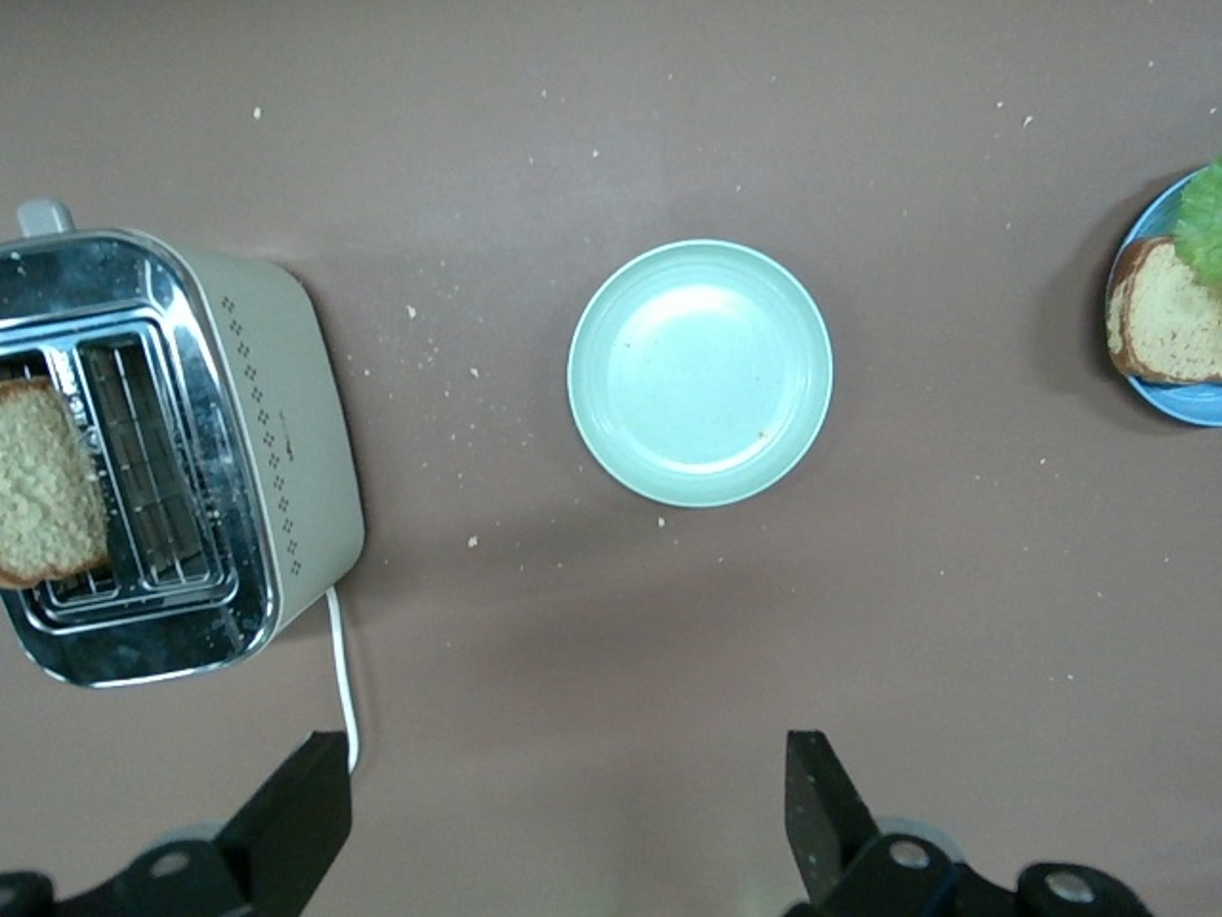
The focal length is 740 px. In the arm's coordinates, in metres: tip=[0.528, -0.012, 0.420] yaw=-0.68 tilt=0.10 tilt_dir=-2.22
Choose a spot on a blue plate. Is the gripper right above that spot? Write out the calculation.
Blue plate: pixel (701, 344)
Where the gripper would land: (601, 446)
Offset right in the picture ≈ 0.078 m
Offset up in the picture ≈ 0.074 m
Picture right, in the arm's axes = (cos(yaw), sin(yaw)) = (cos(-0.68), sin(-0.68)) = (0.778, -0.629)
Picture up, in the arm's axes = (-sin(yaw), cos(yaw)) = (0.629, 0.778)
Move = offset right × picture right + offset up × picture up = 0.078 × (0.778, -0.629) + 0.074 × (0.629, 0.778) = (0.107, 0.009) m
Goal = tip + move = (0.528, -0.012) + (0.107, 0.009) = (0.635, -0.003) m
Length of the move = √(0.107² + 0.009²) = 0.107 m
Lined up (within 0.02 m)? 0.107 ≥ 0.02, so no
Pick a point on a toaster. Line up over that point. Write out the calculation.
Toaster: pixel (184, 354)
Where the gripper would land: (601, 446)
Offset right in the picture ≈ -0.215 m
Offset up in the picture ≈ 0.081 m
Picture right, in the arm's axes = (cos(yaw), sin(yaw)) = (cos(-0.68), sin(-0.68)) = (0.778, -0.629)
Picture up, in the arm's axes = (-sin(yaw), cos(yaw)) = (0.629, 0.778)
Move = offset right × picture right + offset up × picture up = -0.215 × (0.778, -0.629) + 0.081 × (0.629, 0.778) = (-0.116, 0.198) m
Goal = tip + move = (0.528, -0.012) + (-0.116, 0.198) = (0.412, 0.186) m
Length of the move = √((-0.116)² + 0.198²) = 0.229 m
Lined up to begin with (within 0.02 m)? 0.229 ≥ 0.02, so no
